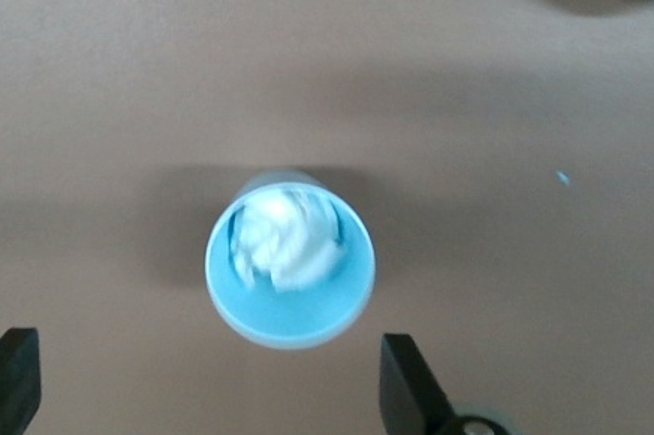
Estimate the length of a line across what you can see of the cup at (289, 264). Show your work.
Actual span ~ 8.3 cm
Endpoints: (236, 331), (342, 199)
Span in pixels = sqrt((342 - 236)**2 + (331 - 199)**2) = 169 px
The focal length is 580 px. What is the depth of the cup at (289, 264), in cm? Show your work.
Distance from the camera = focal length * actual span / span in pixels = 580 * 8.3 / 169 = 28.5 cm
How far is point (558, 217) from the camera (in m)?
0.343
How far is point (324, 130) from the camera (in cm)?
33.5
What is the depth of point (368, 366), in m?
0.360
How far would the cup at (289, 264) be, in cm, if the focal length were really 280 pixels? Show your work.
Distance from the camera = focal length * actual span / span in pixels = 280 * 8.3 / 169 = 13.8 cm
